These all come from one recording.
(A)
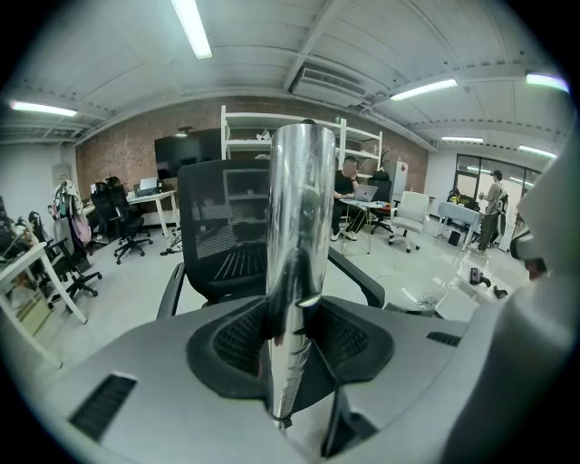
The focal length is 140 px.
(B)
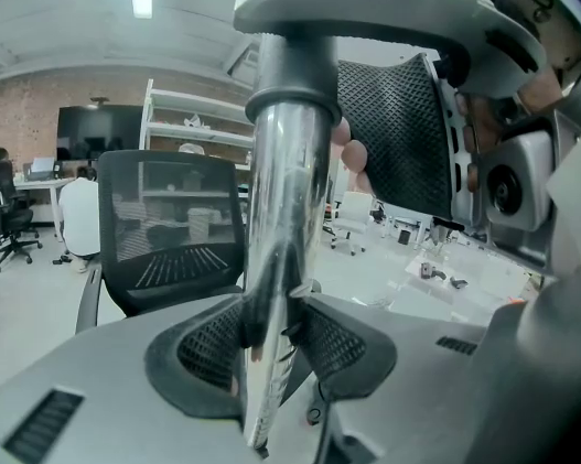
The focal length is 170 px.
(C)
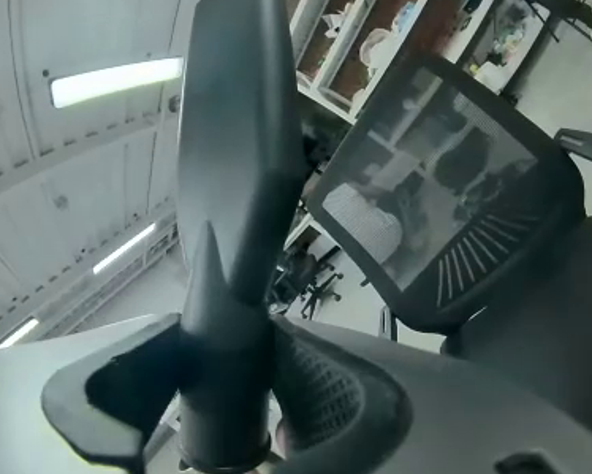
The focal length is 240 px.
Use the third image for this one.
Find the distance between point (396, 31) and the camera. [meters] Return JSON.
{"answer_m": 1.57}
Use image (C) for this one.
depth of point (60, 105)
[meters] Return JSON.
{"answer_m": 0.90}
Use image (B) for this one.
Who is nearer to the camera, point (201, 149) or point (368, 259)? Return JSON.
{"answer": "point (201, 149)"}
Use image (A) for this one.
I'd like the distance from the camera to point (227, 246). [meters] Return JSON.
{"answer_m": 0.47}
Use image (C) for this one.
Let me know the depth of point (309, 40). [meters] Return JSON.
{"answer_m": 2.23}
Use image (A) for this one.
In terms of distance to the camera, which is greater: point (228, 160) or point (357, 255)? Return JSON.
{"answer": "point (357, 255)"}
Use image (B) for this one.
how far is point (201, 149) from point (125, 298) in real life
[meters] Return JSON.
{"answer_m": 2.18}
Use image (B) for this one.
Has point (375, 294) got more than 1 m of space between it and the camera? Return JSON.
{"answer": true}
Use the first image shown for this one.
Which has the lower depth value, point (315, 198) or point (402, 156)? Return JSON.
{"answer": "point (315, 198)"}
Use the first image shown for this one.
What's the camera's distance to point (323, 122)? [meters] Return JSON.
{"answer_m": 2.01}
